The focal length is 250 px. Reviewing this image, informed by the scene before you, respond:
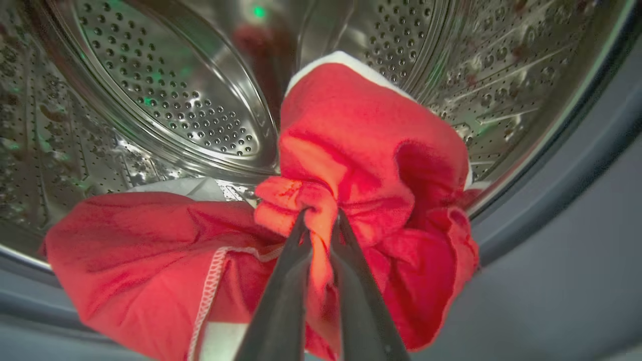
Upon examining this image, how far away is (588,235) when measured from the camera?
10.4cm

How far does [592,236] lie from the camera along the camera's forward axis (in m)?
0.103

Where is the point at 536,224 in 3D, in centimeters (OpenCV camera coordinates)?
(10.6, 1.6, 11.7)

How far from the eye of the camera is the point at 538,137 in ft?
0.360

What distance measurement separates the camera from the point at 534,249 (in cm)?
11.7

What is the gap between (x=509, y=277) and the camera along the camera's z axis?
12.2 cm

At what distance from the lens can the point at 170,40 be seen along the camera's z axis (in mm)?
273

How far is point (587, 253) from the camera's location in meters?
0.103

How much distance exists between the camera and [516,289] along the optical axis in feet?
0.391

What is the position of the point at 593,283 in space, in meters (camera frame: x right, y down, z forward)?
(0.119, 0.039, 0.100)

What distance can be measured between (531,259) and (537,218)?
0.068 ft
